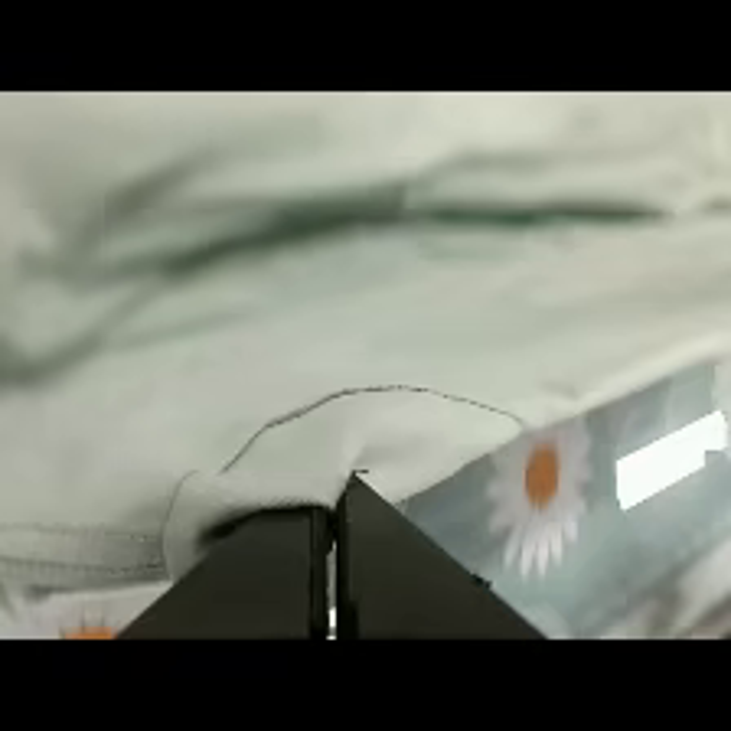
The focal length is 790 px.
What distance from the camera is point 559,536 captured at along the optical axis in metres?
0.53

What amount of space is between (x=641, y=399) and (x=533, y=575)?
0.17m

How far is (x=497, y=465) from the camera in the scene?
475 mm

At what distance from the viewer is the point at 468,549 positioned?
463 millimetres

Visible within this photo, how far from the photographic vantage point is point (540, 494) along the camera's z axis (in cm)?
50.7

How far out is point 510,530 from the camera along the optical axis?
489 mm

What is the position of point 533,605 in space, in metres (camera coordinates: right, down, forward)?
(0.126, 0.148, 0.510)

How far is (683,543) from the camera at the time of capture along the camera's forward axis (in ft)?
2.14

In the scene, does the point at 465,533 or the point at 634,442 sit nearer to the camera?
the point at 465,533

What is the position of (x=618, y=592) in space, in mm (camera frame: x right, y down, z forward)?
(206, 159, 582)

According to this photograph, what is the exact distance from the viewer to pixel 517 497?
19.33 inches

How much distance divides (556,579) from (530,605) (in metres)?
0.03

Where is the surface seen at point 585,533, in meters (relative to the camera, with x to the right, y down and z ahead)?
(0.171, 0.109, 0.547)

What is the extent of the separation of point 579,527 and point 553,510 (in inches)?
1.40

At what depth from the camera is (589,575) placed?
55.4 centimetres

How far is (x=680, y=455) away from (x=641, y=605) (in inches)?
4.94

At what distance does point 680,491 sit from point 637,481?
0.07 metres

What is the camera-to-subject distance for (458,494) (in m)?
0.45

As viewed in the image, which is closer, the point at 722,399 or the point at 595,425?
the point at 595,425

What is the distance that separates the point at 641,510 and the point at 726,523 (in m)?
0.17
